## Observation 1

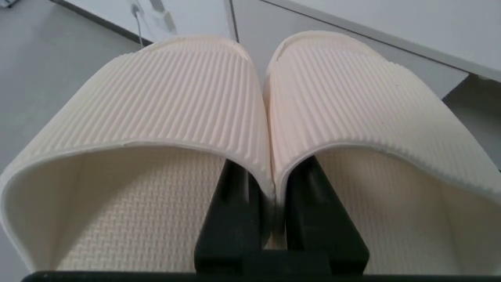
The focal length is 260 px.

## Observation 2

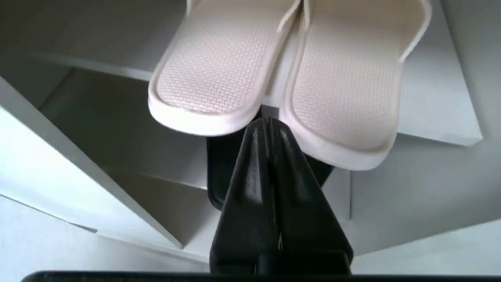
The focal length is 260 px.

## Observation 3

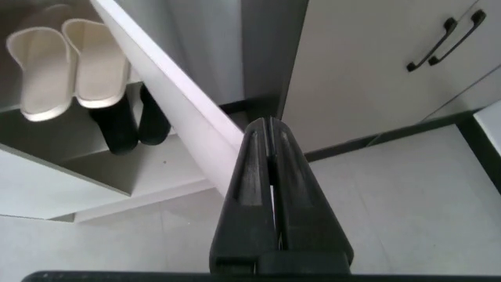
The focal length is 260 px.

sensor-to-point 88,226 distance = 0.9 metres
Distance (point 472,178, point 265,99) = 1.0 metres
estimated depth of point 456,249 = 0.9 metres
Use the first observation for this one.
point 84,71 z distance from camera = 1.3 metres
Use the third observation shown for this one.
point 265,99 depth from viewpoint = 0.6 metres
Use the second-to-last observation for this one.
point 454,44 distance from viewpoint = 0.3 metres
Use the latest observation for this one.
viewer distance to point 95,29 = 0.4 metres
